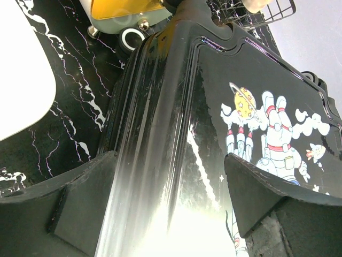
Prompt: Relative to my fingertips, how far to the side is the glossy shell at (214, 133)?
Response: 4.5cm right

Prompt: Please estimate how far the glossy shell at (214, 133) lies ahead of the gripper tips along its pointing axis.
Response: 5.5cm

